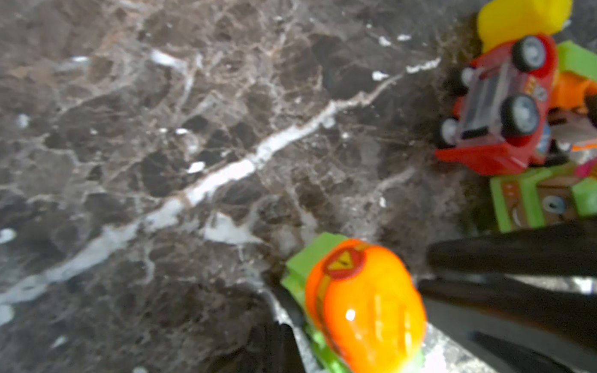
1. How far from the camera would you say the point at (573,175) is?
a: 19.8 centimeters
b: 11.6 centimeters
b
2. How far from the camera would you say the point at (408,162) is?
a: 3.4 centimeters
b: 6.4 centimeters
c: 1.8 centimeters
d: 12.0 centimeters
d
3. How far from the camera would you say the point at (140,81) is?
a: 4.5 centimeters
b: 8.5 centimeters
b
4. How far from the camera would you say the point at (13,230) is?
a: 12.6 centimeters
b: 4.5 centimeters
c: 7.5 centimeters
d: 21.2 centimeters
c
